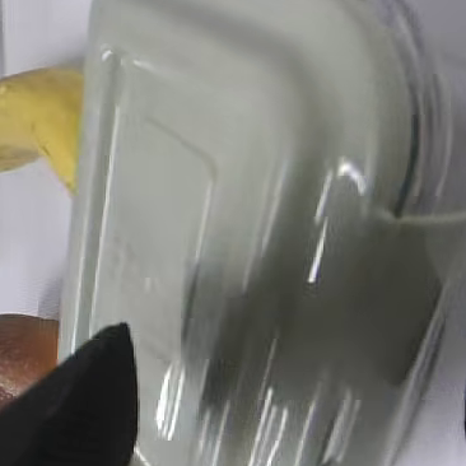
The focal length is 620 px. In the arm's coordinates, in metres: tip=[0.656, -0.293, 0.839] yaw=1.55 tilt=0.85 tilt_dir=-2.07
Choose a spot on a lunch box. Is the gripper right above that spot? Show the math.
Lunch box: at (254, 208)
Where the gripper would land: (300, 365)
Gap right in the image ≈ -0.001 m
Gap up in the image ≈ 0.031 m
Image right, in the arm's axes = (cos(yaw), sin(yaw)) = (cos(1.55), sin(1.55)) = (0.021, 1.000)
Image up, in the arm's axes = (-sin(yaw), cos(yaw)) = (-1.000, 0.021)
Move = gap right · image right + gap up · image up = -0.001 · (0.021, 1.000) + 0.031 · (-1.000, 0.021) = (-0.031, 0.000) m
Target = tip + move = (0.656, -0.293) + (-0.031, 0.000) = (0.625, -0.293) m
Length of the move = √((-0.031)² + 0.000²) = 0.031 m
Lined up (within 0.02 m)? 0.031 ≥ 0.02, so no
